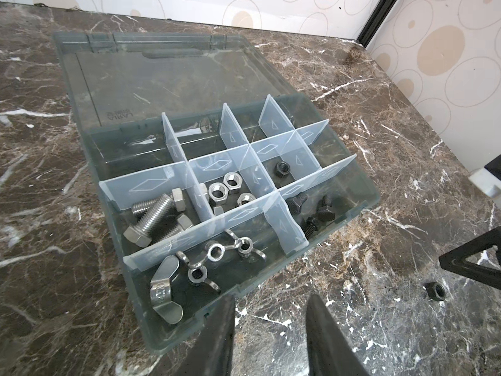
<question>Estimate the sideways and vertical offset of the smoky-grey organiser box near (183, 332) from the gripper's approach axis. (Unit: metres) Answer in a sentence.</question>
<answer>Aligning the claw with the smoky-grey organiser box near (183, 332) in the gripper frame takes 0.063 metres left and 0.072 metres down.</answer>
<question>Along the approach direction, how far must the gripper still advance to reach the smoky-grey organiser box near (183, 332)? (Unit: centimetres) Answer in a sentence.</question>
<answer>To be level with the smoky-grey organiser box near (183, 332), the gripper must still advance 3.1 centimetres.</answer>
